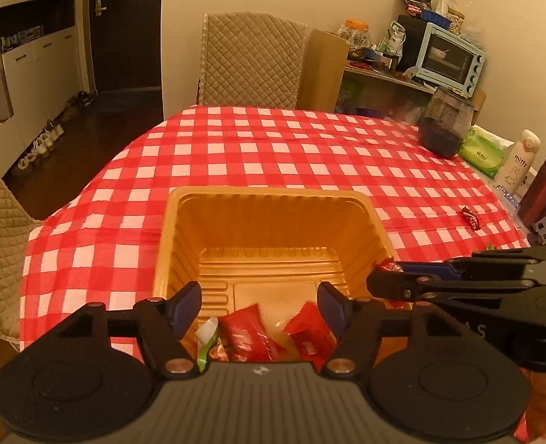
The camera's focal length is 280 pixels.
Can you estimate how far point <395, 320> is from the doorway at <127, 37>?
About 315.6 cm, straight-line.
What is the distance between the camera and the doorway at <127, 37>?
Around 206.9 cm.
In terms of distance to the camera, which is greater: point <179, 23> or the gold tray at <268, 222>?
Point <179, 23> sits farther back.
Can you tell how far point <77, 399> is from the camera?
Its depth is about 3.9 cm.
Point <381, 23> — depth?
Estimated at 108.9 cm.
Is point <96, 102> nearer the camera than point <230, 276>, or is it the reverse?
That's point <230, 276>.
